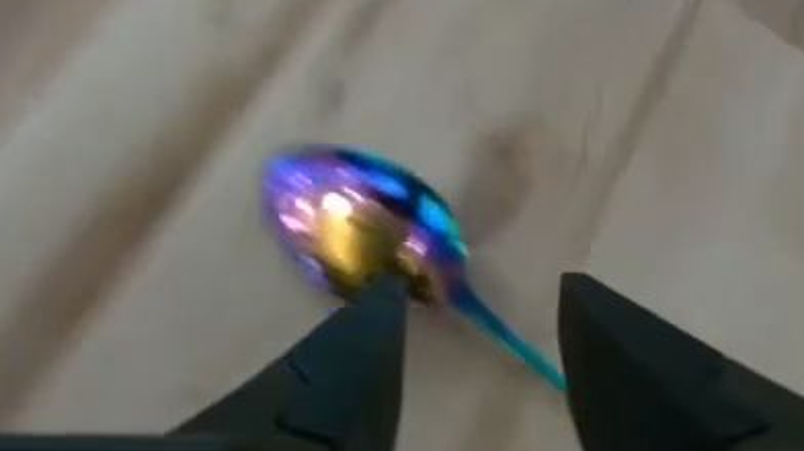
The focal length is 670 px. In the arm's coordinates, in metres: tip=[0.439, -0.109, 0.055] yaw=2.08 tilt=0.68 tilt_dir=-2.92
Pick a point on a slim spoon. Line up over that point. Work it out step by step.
Slim spoon: pixel (359, 216)
Spot straight below the gripper: (422, 334)
Gap right in the image ≈ -0.018 m
Gap up in the image ≈ 0.025 m
Image right, in the arm's axes = (cos(yaw), sin(yaw)) = (cos(2.08), sin(2.08)) = (-0.487, 0.873)
Image up, in the arm's axes = (-sin(yaw), cos(yaw)) = (-0.873, -0.487)
Move = gap right × image right + gap up × image up = -0.018 × (-0.487, 0.873) + 0.025 × (-0.873, -0.487) = (-0.013, -0.028) m
New position = tip + move = (0.439, -0.109) + (-0.013, -0.028) = (0.426, -0.137) m
Distance to move = √((-0.013)² + (-0.028)²) = 0.031 m
Already lined up (within 0.02 m)? 0.031 ≥ 0.02, so no
